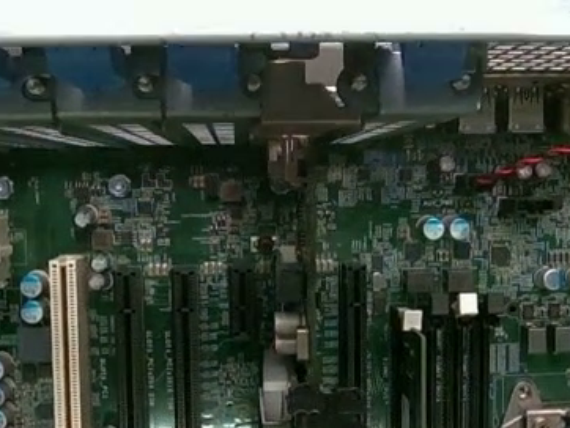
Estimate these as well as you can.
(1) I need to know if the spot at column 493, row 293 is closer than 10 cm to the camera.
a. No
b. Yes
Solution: a. No
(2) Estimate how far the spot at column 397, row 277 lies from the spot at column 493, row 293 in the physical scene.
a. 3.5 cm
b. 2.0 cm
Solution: a. 3.5 cm
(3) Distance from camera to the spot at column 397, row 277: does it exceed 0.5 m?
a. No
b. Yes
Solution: a. No
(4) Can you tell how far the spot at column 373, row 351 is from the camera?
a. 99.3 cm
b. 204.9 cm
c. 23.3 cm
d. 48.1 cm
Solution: c. 23.3 cm
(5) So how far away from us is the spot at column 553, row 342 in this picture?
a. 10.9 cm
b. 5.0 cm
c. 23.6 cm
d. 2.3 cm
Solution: c. 23.6 cm
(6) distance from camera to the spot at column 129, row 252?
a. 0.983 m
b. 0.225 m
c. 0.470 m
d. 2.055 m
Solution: b. 0.225 m
